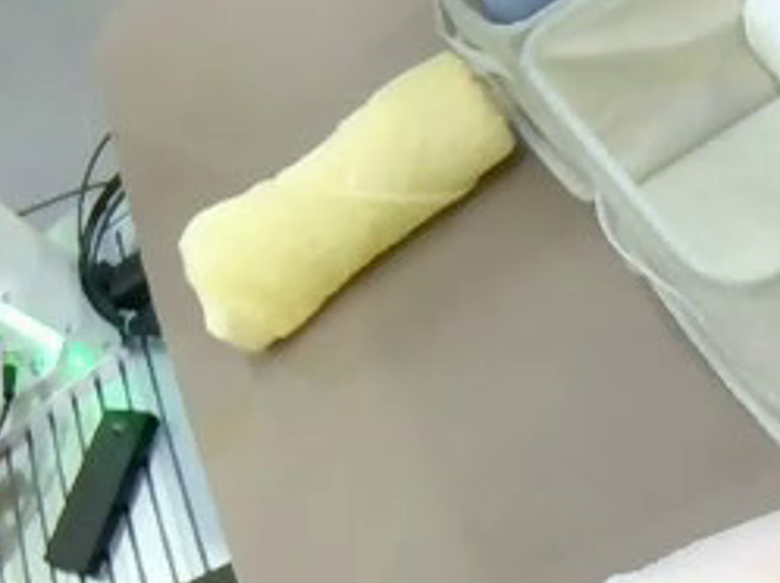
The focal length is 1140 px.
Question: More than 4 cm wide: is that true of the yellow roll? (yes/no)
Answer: Yes

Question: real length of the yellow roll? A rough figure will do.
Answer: 22 cm

